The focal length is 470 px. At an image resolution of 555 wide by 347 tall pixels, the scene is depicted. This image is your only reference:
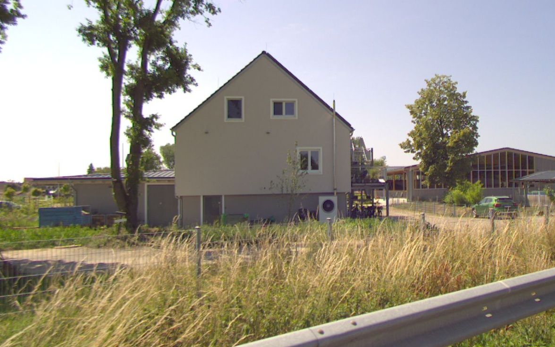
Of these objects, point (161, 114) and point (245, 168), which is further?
point (245, 168)

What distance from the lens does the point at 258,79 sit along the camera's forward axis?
29602 mm

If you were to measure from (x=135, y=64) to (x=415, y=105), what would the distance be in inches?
1576

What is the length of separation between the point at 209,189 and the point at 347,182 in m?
8.53

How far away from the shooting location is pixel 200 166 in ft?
96.7

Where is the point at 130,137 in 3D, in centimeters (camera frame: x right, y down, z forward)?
(-658, -156, 2222)

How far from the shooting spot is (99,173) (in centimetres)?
3183

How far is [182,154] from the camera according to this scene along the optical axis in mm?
29516

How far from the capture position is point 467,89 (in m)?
51.7

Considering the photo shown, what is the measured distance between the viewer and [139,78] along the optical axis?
23242mm

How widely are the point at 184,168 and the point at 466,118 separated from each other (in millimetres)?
36864

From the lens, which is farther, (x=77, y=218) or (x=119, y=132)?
(x=77, y=218)

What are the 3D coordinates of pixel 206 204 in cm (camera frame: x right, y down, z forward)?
(-433, 185, 2985)

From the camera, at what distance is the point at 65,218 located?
27205 mm

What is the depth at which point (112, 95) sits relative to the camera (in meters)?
22.4

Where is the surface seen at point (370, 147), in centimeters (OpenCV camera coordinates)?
(716, -193, 3537)

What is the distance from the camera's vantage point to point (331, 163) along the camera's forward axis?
29396mm

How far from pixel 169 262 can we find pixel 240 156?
46.0ft

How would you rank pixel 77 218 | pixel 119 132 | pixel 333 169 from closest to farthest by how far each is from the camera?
pixel 119 132
pixel 77 218
pixel 333 169

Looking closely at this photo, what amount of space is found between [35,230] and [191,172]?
8518mm

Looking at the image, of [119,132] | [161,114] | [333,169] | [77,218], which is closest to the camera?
[119,132]

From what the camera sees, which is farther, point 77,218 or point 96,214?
point 96,214

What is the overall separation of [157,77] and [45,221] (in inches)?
424
